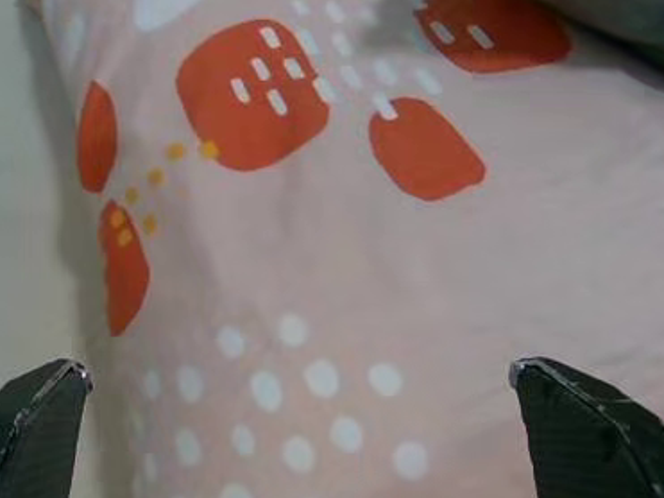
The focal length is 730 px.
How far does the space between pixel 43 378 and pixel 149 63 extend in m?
0.31

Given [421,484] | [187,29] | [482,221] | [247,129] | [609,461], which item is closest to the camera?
[609,461]

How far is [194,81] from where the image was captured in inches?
13.99

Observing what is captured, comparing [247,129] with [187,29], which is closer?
[247,129]

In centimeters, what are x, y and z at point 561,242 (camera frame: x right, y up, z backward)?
(8.7, 0.2, -29.2)

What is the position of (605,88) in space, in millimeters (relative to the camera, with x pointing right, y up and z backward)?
(120, 70, -344)

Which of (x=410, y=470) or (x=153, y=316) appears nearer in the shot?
(x=410, y=470)

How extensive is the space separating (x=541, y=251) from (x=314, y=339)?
0.308ft

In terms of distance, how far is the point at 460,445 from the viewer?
0.26 m

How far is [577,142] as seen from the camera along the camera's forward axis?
0.32 m

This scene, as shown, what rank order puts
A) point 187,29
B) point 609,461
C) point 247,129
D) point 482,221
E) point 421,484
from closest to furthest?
point 609,461 < point 421,484 < point 482,221 < point 247,129 < point 187,29

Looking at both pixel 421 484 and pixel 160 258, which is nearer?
pixel 421 484

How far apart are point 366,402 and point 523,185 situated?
0.366 ft

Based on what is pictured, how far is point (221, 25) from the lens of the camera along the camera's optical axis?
376 mm

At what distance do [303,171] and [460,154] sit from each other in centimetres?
6.5

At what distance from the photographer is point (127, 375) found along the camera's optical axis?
312 millimetres

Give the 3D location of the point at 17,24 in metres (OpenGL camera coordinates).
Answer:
(-0.293, 0.209, -0.665)

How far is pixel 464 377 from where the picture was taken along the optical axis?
0.27 m

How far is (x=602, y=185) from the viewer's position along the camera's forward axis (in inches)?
12.19

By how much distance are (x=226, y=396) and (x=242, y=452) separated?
0.02 meters

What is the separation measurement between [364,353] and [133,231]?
130mm

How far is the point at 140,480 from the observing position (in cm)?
28.9

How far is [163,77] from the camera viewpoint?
0.36 meters
